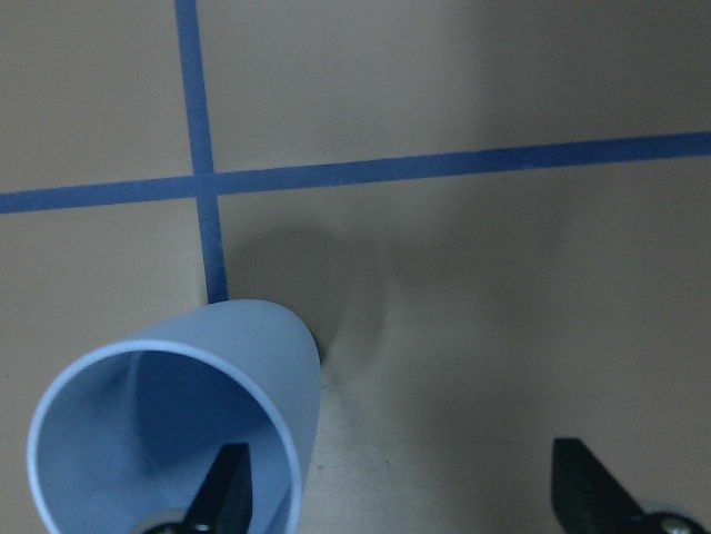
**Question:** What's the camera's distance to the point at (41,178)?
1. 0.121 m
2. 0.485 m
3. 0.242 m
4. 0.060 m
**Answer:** 3.

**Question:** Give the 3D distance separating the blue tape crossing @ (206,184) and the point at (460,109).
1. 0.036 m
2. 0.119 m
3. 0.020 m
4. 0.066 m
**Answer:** 2.

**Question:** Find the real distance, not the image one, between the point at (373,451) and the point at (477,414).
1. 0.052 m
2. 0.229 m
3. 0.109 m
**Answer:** 1.

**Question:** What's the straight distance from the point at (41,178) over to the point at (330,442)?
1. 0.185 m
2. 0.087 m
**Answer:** 1.

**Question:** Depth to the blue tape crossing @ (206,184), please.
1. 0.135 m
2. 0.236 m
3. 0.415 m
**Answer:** 2.

